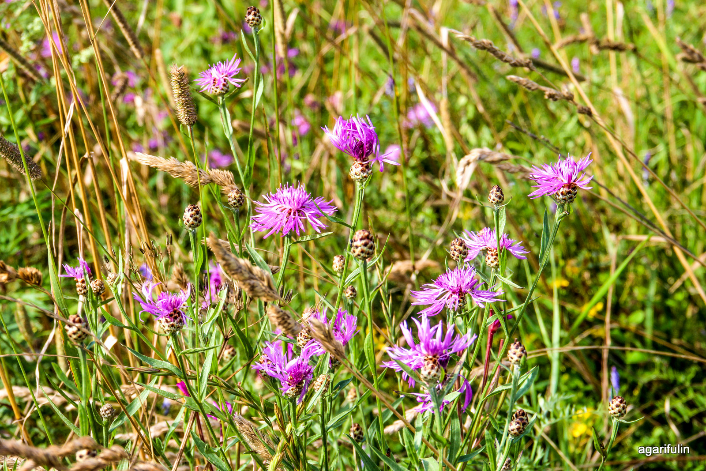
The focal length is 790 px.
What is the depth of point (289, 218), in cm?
42.2
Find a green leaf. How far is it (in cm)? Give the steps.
Location: (157, 363)
Endpoints: (125, 347), (183, 376)
Size in the image = sqrt((183 - 125)^2 + (376 - 347)^2) = 65 px
Physical size ≈ 3.3 cm
Depth = focal length * physical size / size in the image = 790 * 3.3 / 65 = 40.1 cm
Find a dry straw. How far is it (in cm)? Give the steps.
Location: (189, 171)
Endpoints: (135, 156), (234, 184)
Size in the image = sqrt((234 - 135)^2 + (184 - 156)^2) = 103 px
Physical size ≈ 5.6 cm
Depth = focal length * physical size / size in the image = 790 * 5.6 / 103 = 43.0 cm
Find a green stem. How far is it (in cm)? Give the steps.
Location: (353, 229)
Endpoints: (336, 308), (362, 184)
Size in the image = sqrt((362 - 336)^2 + (308 - 184)^2) = 127 px
Physical size ≈ 6.4 cm
Depth = focal length * physical size / size in the image = 790 * 6.4 / 127 = 39.8 cm
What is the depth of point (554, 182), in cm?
41.9
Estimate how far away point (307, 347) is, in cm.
41.9
